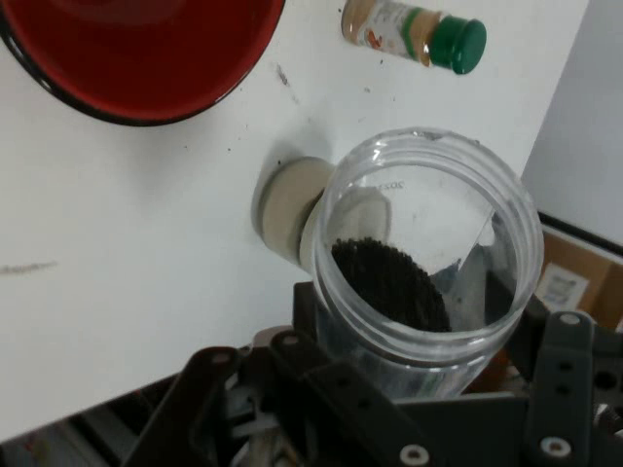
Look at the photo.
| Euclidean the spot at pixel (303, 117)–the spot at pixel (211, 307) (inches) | 6.5 |
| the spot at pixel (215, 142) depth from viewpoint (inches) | 15.6 |
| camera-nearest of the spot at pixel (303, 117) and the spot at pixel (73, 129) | spot at pixel (73, 129) |
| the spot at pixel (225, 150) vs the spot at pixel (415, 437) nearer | spot at pixel (415, 437) |
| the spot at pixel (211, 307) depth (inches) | 18.3 |
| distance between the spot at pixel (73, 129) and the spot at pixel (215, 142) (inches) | 4.0 |
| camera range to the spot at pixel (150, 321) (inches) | 16.5 |
